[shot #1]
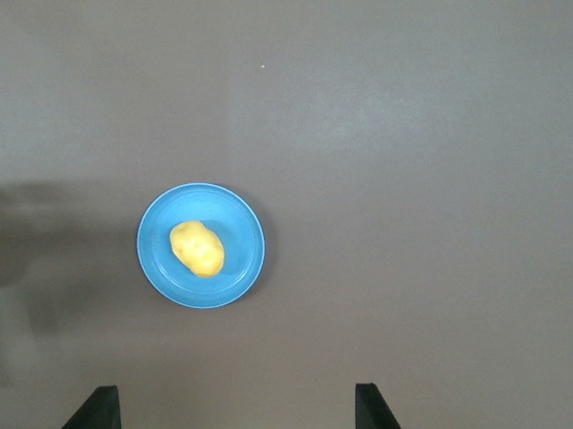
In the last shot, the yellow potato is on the left.
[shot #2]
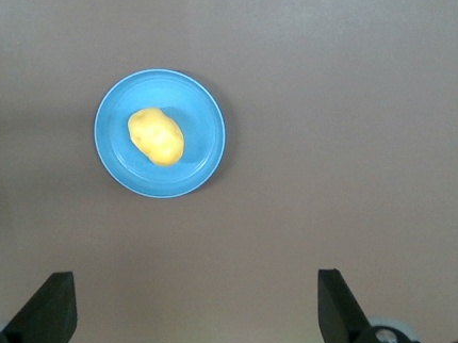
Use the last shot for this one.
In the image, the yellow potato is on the left.
